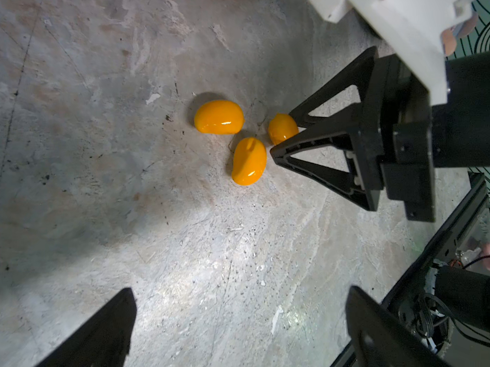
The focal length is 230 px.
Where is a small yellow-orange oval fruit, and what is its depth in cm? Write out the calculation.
Pixel: (250, 160)
Edge pixels: (233, 160), (265, 163)
Size in pixels = sqrt((265 - 233)^2 + (163 - 160)^2) = 32 px
Physical size: about 2.6 cm
Distance from the camera = focal length * physical size / size in pixels = 230 * 2.6 / 32 = 18.7 cm
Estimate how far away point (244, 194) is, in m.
0.20
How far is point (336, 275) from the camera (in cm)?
25.4
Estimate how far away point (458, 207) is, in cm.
42.4
